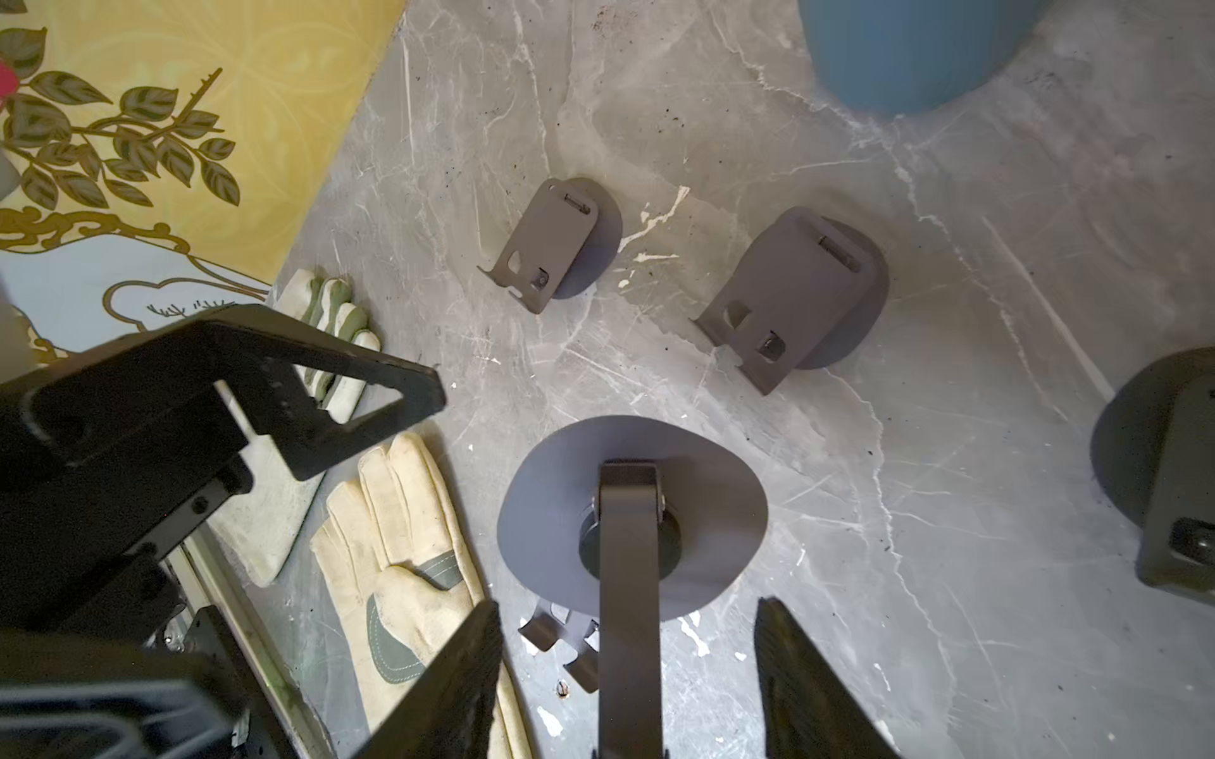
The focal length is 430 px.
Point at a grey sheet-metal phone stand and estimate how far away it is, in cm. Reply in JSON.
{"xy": [795, 309], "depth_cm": 22.6}
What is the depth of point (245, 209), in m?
0.46
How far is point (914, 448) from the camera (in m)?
0.22
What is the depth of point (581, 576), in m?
0.14
